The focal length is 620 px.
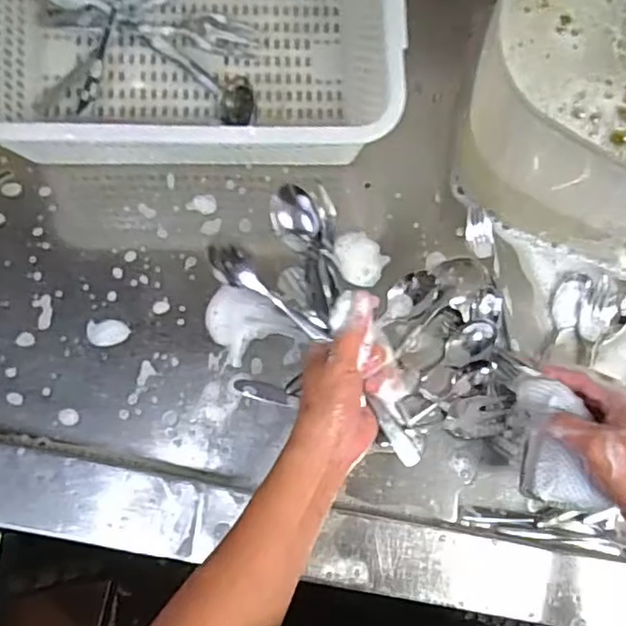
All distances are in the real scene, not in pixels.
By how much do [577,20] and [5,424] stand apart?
64.8cm

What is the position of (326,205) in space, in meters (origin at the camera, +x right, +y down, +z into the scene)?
(0.016, -0.081, 0.544)

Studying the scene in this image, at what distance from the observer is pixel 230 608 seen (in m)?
0.396

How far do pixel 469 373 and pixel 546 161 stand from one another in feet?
0.690

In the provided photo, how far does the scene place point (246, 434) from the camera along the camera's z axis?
0.602 metres

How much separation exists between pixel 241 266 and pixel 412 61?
12.04 inches

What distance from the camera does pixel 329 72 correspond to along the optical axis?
0.709 m

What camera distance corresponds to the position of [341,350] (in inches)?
19.54

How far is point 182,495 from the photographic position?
57.2 centimetres

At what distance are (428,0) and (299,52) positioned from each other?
5.44 inches

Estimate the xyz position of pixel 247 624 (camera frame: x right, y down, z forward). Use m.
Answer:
(-0.045, 0.213, 0.397)

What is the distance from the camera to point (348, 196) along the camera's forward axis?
67.1 centimetres

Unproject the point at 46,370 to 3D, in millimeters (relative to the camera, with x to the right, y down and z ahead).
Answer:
(-247, 63, 631)

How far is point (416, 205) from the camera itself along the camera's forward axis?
2.196ft

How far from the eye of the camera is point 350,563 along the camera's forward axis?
536 millimetres

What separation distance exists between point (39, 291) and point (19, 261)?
3.3 cm

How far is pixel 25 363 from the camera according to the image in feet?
2.085

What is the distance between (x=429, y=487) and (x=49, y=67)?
551mm
